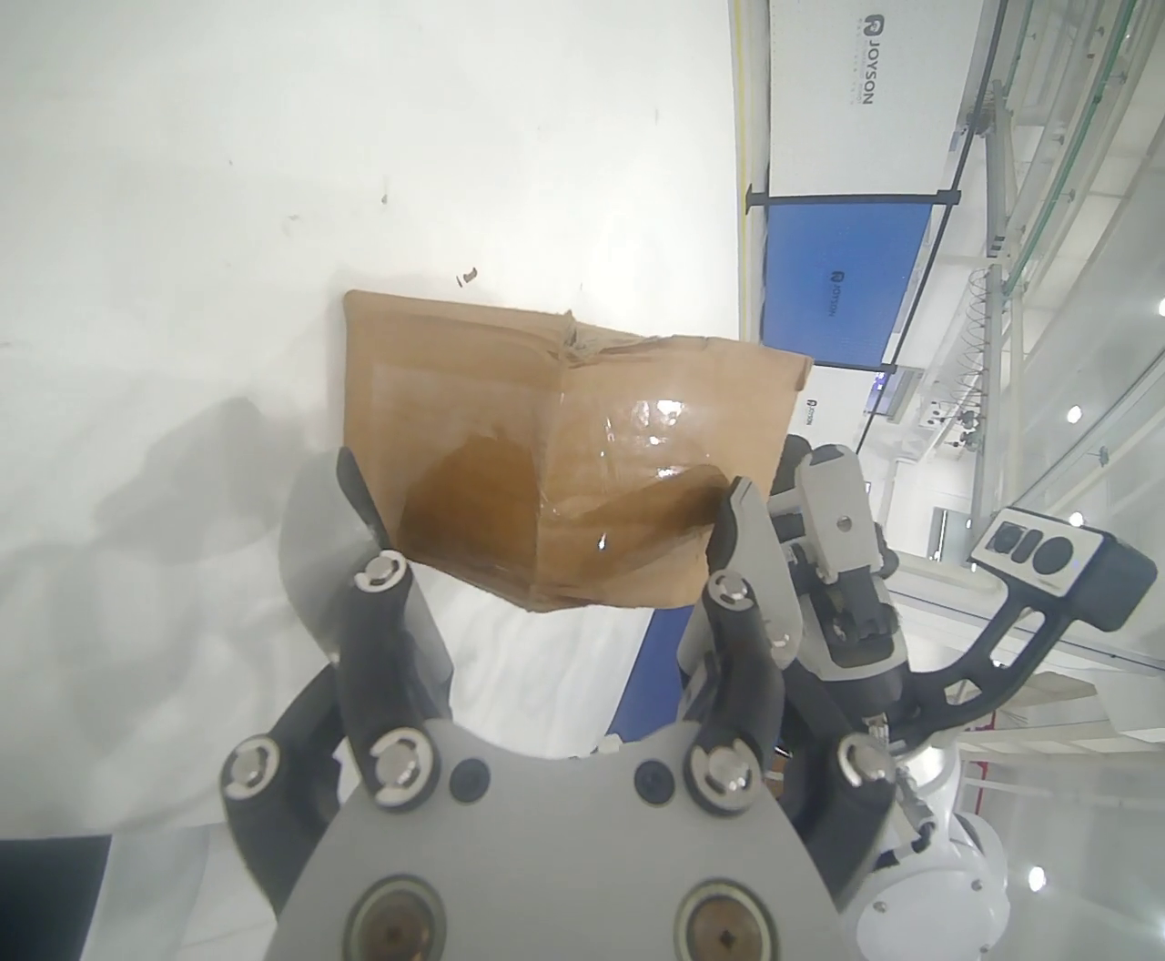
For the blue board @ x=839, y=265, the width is 3.0 feet.
